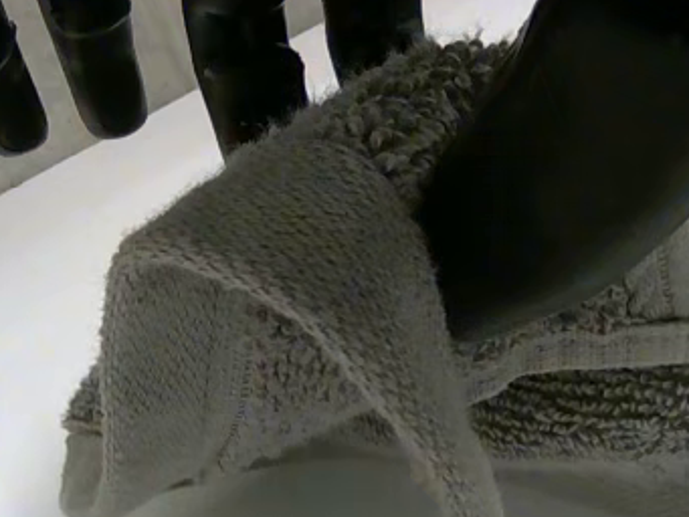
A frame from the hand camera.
- What distance separates the surface at (45, 160) from the camera in centimetres?
- Approximately 63 centimeters
- I want to know how far the surface at (53, 89) is from the surface at (15, 213). Measure in centimetres.
- Approximately 12 centimeters
- I'm trying to figure out if the surface at (160, 106) or the surface at (15, 213) is closer to the camera. Which?
- The surface at (15, 213)
- quick q: the surface at (93, 170) under 30 centimeters from the cam?
- No
- Estimate the camera's range to the surface at (3, 202). Measure in centimetres.
- Approximately 59 centimeters
- Would you say the surface at (53, 89) sits under 80 centimeters away from the camera?
- Yes
